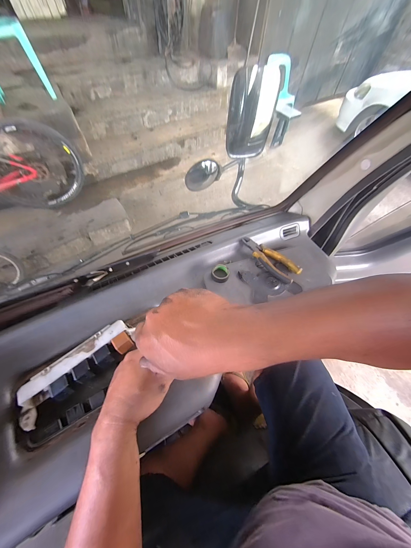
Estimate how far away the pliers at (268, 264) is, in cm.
49.7
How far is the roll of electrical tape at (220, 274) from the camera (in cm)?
46.9
